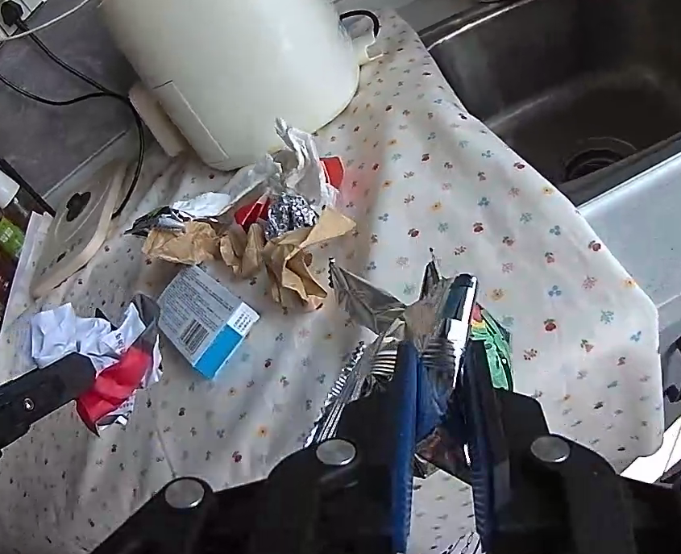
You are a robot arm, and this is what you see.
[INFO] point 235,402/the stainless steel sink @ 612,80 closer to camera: Point 235,402.
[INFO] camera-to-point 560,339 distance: 25.4 centimeters.
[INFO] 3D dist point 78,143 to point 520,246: 72.8 centimeters.
